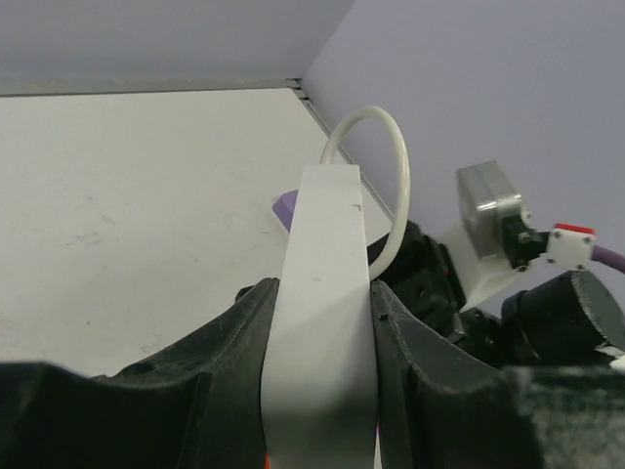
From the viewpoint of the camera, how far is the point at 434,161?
81.8cm

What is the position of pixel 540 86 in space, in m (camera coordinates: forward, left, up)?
(0.669, -0.375, 0.243)

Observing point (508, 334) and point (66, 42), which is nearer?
point (508, 334)

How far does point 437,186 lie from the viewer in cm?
82.7

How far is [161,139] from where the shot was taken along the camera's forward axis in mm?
620

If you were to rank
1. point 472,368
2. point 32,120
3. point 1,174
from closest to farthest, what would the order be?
point 472,368 → point 1,174 → point 32,120

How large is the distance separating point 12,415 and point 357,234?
122 mm

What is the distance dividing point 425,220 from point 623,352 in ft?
2.115

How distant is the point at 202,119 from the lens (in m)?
0.689

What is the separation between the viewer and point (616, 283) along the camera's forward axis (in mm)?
671

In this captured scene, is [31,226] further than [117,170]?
No

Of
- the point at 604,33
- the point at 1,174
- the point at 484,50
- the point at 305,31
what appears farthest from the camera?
the point at 305,31

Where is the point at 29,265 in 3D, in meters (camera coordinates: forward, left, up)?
(0.433, 0.279, -0.031)

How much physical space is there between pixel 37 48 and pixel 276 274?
41.0cm

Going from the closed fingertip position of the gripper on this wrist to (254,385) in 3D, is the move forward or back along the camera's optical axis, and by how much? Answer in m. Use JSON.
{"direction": "back", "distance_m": 0.044}

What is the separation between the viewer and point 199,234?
1.848ft

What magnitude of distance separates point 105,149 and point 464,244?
489mm

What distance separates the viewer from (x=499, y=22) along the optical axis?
2.241 feet

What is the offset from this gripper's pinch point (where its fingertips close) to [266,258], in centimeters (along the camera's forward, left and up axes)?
(45.4, 6.9, -1.5)

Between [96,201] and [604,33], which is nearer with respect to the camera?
[96,201]

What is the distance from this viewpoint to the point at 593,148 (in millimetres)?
644

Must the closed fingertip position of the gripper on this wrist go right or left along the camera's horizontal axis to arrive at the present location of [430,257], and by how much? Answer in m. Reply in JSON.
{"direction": "right", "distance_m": 0.066}

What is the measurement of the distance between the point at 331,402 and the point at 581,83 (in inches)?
28.61

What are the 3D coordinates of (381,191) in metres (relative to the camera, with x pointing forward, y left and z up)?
(0.902, -0.149, 0.091)

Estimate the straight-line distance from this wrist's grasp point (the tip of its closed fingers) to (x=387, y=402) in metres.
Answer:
0.062

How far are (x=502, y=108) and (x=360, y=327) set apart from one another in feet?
2.350

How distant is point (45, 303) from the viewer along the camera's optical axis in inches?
16.63
